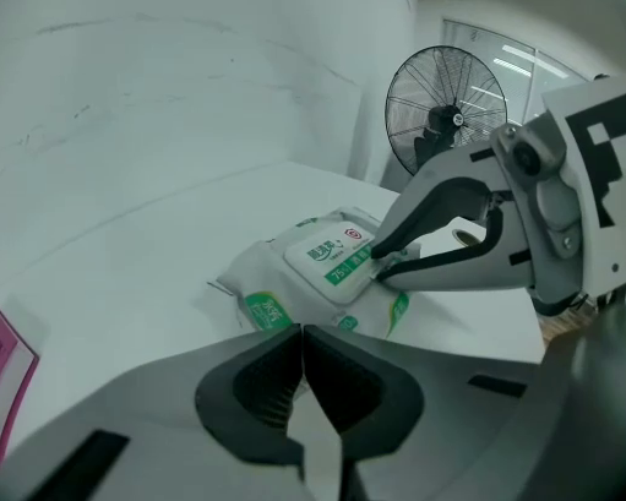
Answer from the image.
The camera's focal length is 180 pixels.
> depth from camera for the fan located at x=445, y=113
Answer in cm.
75.2 centimetres
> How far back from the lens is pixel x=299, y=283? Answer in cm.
12.6 centimetres
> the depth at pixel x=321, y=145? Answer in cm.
67.5 centimetres
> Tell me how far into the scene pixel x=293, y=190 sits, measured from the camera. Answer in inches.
14.8 inches
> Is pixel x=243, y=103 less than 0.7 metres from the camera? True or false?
true
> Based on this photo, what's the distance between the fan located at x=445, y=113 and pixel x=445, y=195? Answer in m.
1.181 metres
